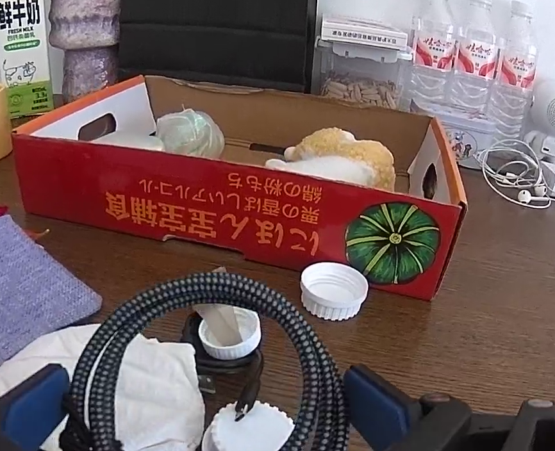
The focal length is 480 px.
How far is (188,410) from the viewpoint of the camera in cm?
19.0

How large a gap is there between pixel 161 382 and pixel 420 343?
0.154 metres

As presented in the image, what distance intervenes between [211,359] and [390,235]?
137 mm

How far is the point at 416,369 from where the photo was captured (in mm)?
250

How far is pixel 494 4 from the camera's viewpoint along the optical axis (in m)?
0.577

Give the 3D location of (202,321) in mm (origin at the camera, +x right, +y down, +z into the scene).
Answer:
(-38, 49, 236)

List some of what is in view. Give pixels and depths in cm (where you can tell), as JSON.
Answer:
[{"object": "coiled braided cable", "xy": [206, 372]}, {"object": "red box", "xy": [239, 198], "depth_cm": 30.2}]

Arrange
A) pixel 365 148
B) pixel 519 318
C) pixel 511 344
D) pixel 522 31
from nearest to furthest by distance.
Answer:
1. pixel 511 344
2. pixel 519 318
3. pixel 365 148
4. pixel 522 31

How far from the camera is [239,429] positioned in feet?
0.589

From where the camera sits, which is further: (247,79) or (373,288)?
(247,79)

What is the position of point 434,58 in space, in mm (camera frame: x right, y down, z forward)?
(216, -224, 591)

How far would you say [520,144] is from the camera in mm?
631

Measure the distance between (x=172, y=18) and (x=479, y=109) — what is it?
43.1 cm

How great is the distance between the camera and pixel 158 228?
0.330 metres

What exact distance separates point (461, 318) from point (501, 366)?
0.154ft

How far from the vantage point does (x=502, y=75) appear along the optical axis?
1.923 ft

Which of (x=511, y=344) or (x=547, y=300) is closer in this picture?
(x=511, y=344)

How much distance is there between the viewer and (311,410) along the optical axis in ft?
0.413
